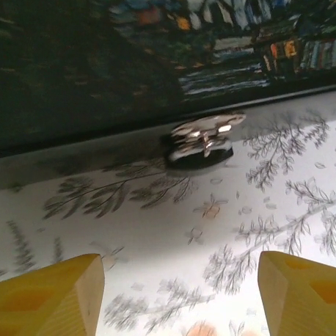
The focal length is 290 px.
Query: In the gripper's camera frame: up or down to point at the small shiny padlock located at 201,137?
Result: up
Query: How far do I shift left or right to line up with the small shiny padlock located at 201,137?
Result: 0.7 centimetres to the right
